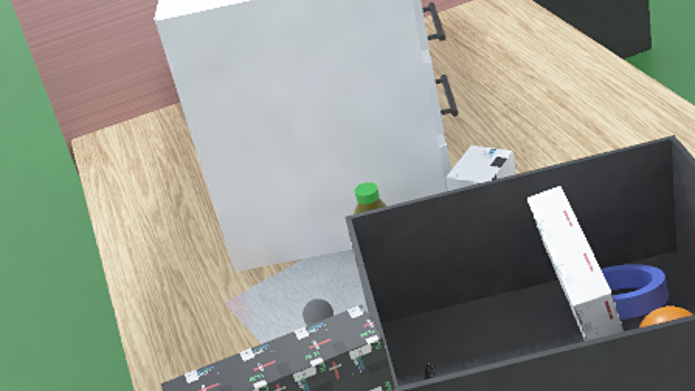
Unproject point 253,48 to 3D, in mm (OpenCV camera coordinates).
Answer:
(-118, -184, 1307)

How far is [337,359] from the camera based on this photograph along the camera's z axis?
90.6 centimetres

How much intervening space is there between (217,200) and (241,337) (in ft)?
0.62

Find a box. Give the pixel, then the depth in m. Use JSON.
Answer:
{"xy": [576, 266], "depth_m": 1.135}

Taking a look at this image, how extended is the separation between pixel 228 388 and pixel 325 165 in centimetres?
55.7

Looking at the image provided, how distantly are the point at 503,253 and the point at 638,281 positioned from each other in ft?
0.52

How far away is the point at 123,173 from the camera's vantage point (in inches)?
70.51

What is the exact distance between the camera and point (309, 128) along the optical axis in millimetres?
1376

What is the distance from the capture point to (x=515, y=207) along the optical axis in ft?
4.20

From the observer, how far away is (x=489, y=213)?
1.28 m

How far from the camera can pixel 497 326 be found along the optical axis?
130.2 cm

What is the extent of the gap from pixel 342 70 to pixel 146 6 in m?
0.66

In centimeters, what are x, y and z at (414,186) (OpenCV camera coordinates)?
(9.1, -1.2, 143.7)

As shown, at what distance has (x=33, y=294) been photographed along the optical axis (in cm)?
279.8

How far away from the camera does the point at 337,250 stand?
4.883 ft
